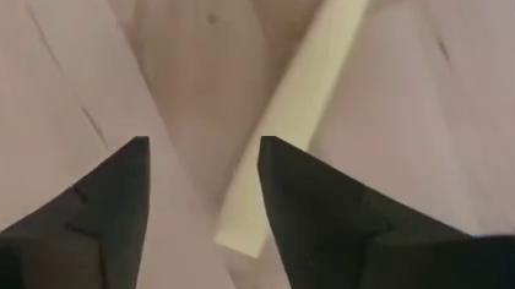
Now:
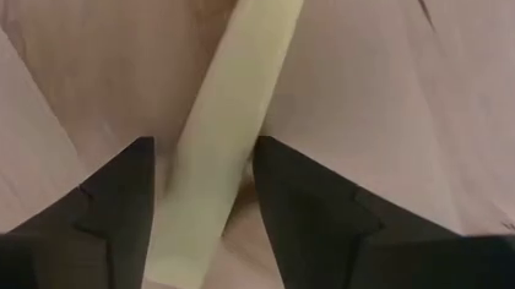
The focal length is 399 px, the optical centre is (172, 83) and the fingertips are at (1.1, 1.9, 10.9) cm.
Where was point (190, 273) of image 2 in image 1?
[251, 241]
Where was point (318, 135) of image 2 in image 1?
[357, 138]
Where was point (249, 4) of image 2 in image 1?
[310, 42]
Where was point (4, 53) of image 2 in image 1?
[128, 63]
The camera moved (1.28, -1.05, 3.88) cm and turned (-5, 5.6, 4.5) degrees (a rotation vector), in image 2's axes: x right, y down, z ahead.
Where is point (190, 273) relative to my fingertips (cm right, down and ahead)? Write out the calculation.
Match in image 1: (251, 241)
Lens distortion: small
With the camera's turn undone = (251, 241) rotated by (5, -5.6, -4.5) degrees = (220, 195)
Shift in y = 195 - 273 = -78 px
Pixels from centre = 195 - 83 = 112 px
Depth = (focal length * move down - pixels from centre * move ahead) / shift = (399 * (-1.05) - 112 * 3.88) / (-78) = (-418.95 - 434.56) / (-78) = -853.51 / (-78) = 10.9 cm
Right of the camera = (x - centre x) * depth / focal length = (190 - 172) * 10.9 / 399 = 0.5 cm
Down from the camera = (y - centre y) * depth / focal length = (273 - 83) * 10.9 / 399 = 5.2 cm
Offset = (right, down, depth) - fingertips = (0.5, 5.2, 10.9) - (1.1, 1.9, 10.9) = (-0.6, 3.3, 0.0) cm
Is that point where the fingertips would close? no
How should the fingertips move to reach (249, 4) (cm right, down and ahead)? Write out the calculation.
Match in image 1: (310, 42)
Lens distortion: small
With the camera's turn undone = (310, 42) rotated by (5, -5.6, -4.5) degrees = (264, -1)
Shift in x = 264 - 249 = 15 px
Pixels from centre = 264 - 172 = 92 px
Depth = (focal length * move right - pixels from centre * move ahead) / shift = (399 * 1.28 - 92 * 3.88) / 15 = (510.72 - 356.96) / 15 = 153.76 / 15 = 10.3 cm
Right of the camera = (x - centre x) * depth / focal length = (249 - 172) * 10.3 / 399 = 2.0 cm
Down from the camera = (y - centre y) * depth / focal length = (4 - 83) * 10.3 / 399 = -2.0 cm
Offset = (right, down, depth) - fingertips = (2.0, -2.0, 10.3) - (1.1, 1.9, 10.9) = (0.9, -3.9, -0.6) cm
Is that point where the fingertips would close? no
